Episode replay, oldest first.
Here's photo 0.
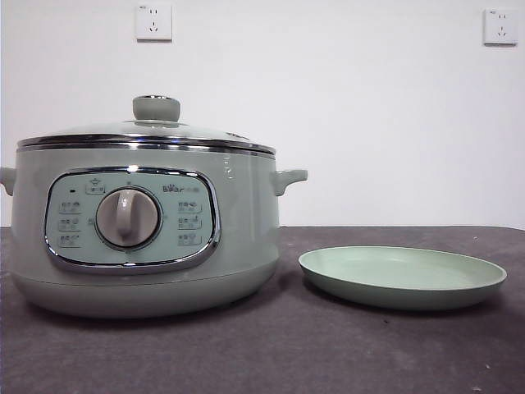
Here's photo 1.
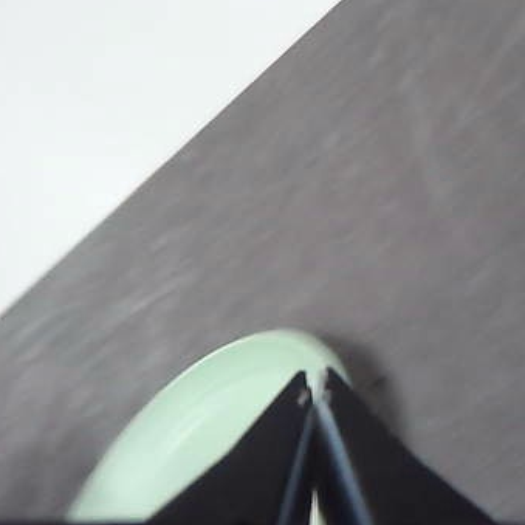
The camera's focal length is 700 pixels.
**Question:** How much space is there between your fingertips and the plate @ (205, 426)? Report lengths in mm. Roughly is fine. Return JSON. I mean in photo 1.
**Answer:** {"value_mm": 256}

